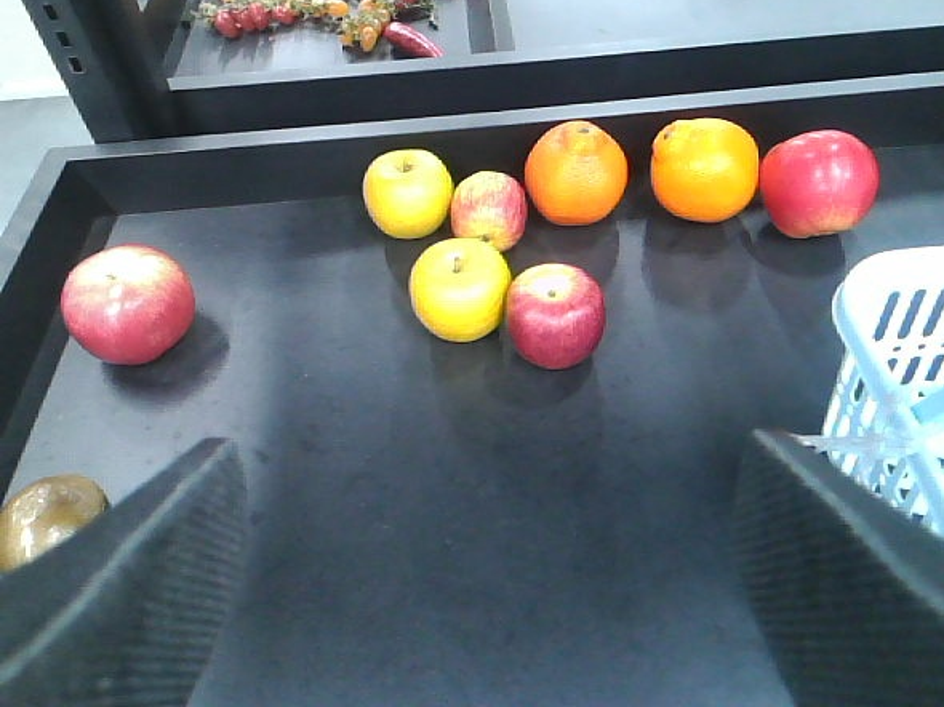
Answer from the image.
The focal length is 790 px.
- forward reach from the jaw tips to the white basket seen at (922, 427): 23 cm
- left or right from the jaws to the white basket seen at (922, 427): right
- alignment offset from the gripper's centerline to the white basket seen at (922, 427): right: 21 cm, down: 13 cm
